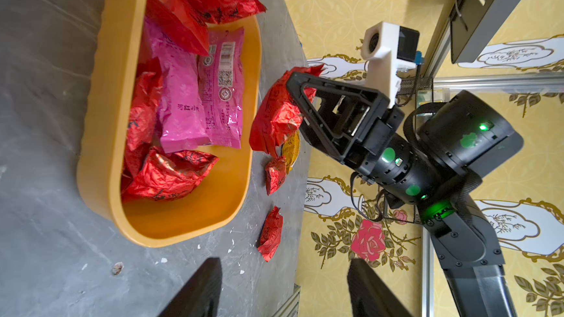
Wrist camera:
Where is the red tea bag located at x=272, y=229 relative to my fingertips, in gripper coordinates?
Left: 0.7 inches, down: 10.7 inches, forward: 11.1 inches.
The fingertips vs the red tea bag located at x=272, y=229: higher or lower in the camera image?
Lower.
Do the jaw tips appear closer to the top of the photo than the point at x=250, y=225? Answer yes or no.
No.
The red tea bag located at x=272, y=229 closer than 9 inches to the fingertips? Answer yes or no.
No.
